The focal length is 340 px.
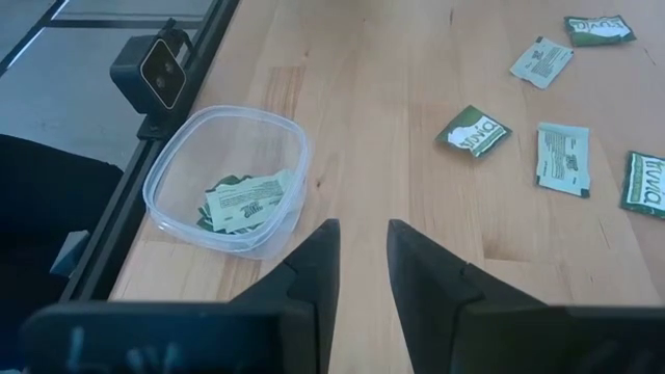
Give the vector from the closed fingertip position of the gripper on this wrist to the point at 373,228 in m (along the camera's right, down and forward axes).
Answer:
(0.017, 0.008, 0.113)

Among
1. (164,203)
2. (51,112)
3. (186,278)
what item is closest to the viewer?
(186,278)

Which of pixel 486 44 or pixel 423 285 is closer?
pixel 423 285

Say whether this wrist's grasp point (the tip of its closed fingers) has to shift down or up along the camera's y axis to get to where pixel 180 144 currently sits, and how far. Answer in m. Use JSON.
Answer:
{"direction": "up", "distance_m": 0.044}

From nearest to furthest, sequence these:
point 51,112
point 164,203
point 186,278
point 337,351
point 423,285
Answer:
point 423,285, point 337,351, point 186,278, point 164,203, point 51,112

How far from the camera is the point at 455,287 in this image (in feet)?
0.213

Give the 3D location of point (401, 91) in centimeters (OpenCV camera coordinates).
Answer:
(6.0, -8.2, 28.7)

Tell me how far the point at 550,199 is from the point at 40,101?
199.5 centimetres

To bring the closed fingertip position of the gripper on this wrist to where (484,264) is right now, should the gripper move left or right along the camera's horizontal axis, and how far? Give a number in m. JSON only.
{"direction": "right", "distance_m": 0.083}

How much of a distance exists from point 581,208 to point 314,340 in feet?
0.763

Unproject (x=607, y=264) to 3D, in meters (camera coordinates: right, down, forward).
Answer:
(0.165, 0.046, 0.200)

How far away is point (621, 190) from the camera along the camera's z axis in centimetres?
22.6

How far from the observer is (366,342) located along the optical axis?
185 mm

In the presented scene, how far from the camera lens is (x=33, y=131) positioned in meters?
1.415

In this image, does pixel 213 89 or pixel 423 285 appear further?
pixel 213 89

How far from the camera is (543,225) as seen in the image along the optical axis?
215mm

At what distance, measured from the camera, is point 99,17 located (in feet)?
6.111

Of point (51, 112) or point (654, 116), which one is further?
point (51, 112)

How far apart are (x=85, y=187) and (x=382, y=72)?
53.7 centimetres

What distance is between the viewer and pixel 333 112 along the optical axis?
0.280 metres

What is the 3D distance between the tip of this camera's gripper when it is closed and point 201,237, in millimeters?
102

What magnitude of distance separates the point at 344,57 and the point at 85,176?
0.505 m

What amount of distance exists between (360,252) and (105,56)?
195.8 cm

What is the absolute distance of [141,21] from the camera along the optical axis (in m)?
1.809

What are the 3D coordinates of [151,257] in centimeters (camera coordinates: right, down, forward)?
(-12.0, 4.6, 22.4)

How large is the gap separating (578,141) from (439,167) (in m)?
0.107

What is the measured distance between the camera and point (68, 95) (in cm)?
152.3
